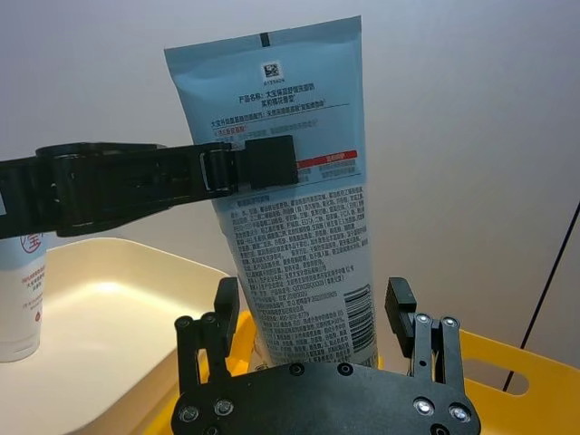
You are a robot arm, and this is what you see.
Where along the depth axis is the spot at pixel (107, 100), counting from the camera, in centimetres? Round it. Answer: Estimated at 54 centimetres.
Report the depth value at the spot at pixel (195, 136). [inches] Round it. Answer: Maybe 5 inches.
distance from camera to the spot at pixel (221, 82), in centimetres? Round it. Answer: 13 centimetres, roughly.
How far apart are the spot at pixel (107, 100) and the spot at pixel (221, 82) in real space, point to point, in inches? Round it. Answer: Somewhere around 20 inches.
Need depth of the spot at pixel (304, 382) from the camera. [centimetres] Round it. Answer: 12 centimetres, roughly.
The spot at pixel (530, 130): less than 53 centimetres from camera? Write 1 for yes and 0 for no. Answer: 1
